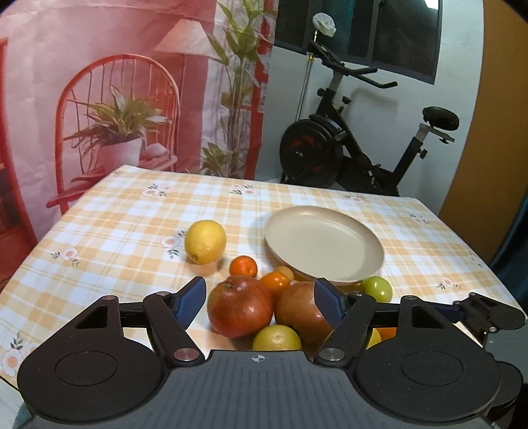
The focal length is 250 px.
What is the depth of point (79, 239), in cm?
32.4
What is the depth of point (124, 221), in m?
0.38
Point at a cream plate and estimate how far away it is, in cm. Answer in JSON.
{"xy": [319, 242], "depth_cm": 40.0}
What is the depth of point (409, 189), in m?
1.34
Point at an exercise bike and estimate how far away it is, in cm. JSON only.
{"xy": [314, 160], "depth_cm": 146.4}
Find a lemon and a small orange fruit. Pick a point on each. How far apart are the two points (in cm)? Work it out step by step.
Lemon: pixel (206, 240), depth ≈ 30.5 cm
Small orange fruit: pixel (243, 265), depth ≈ 29.7 cm
Difference across the image ≈ 5.5 cm
Depth difference = 30.5 − 29.7 = 0.8 cm
Distance = √(difference across the image² + depth difference²) = √(5.5² + 0.8²) = 5.6 cm
